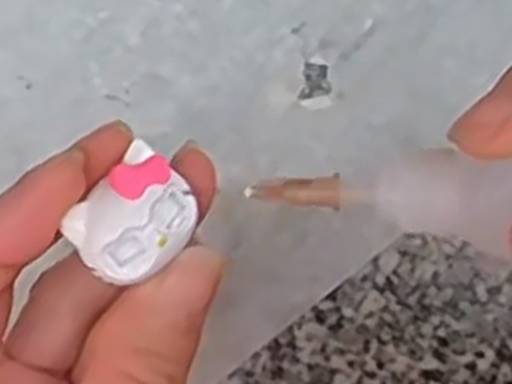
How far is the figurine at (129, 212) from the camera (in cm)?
20.6
